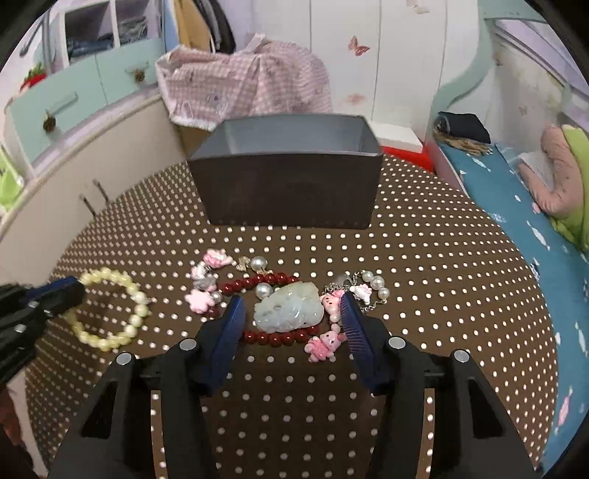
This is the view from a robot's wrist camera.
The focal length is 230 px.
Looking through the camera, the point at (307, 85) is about 86.0 centimetres away.
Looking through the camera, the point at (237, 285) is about 15.1 centimetres away.
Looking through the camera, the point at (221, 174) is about 15.8 centimetres away.
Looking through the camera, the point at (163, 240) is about 19.3 centimetres away.
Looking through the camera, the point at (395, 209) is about 20.0 centimetres away.
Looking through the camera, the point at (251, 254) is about 17.6 centimetres away.
